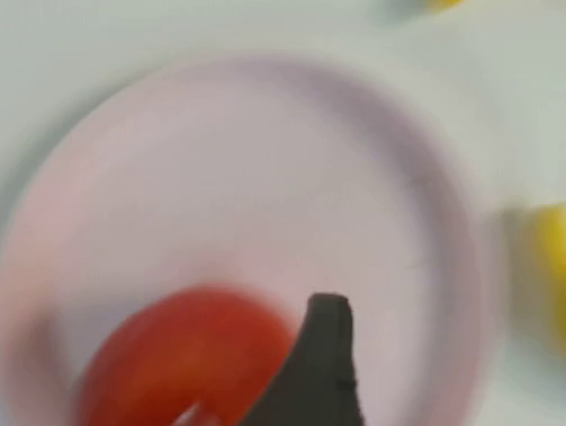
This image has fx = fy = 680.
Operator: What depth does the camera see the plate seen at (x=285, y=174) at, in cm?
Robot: 27.0
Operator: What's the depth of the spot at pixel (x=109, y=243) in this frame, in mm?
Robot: 283
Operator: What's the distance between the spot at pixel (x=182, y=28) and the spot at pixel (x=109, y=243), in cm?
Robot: 9.3
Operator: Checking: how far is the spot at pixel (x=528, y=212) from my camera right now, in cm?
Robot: 25.9
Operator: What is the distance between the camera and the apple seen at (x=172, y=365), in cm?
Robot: 22.4
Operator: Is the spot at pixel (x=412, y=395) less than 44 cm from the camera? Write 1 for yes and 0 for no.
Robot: 1
